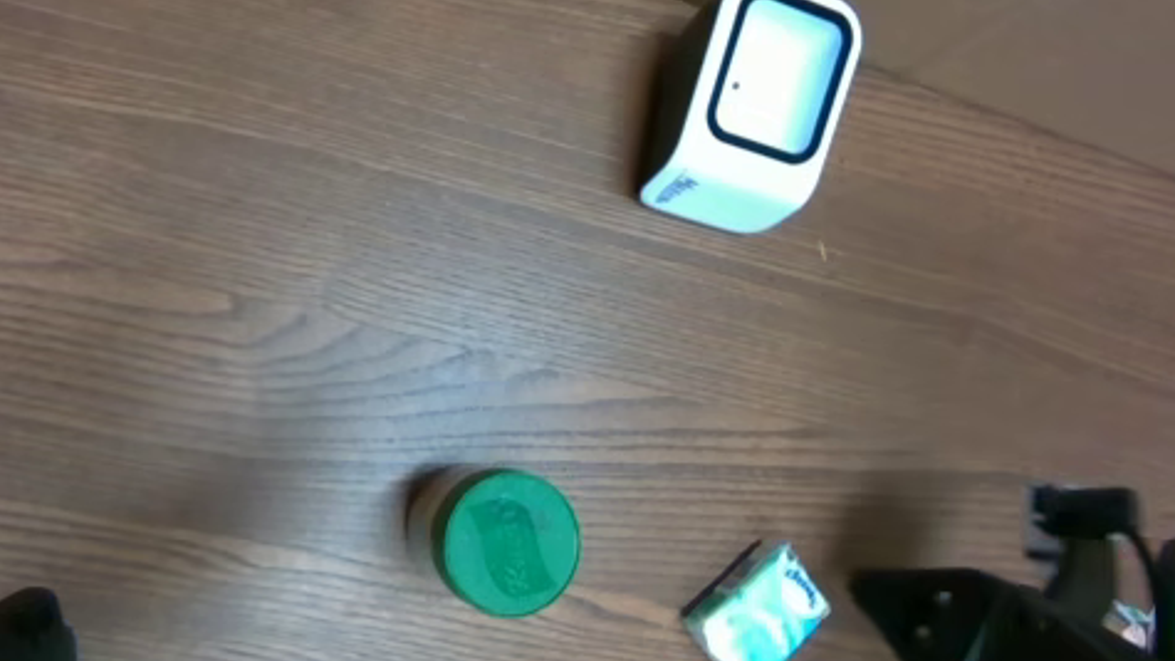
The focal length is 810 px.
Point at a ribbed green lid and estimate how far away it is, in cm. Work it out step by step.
Location: (505, 528)
Edge pixels: (434, 543), (580, 543)
Size in the image = 580 - 434 = 146 px
Physical size: about 6.9 cm
Depth = focal length * physical size / size in the image = 810 * 6.9 / 146 = 38.3 cm
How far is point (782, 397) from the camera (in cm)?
51.2
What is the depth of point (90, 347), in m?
0.407
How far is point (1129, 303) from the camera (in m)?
0.601
